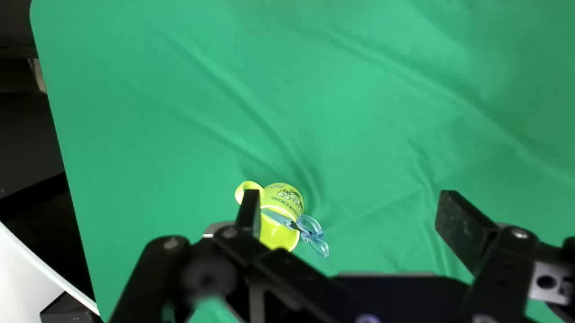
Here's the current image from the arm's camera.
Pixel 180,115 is 0 cm above the work surface.
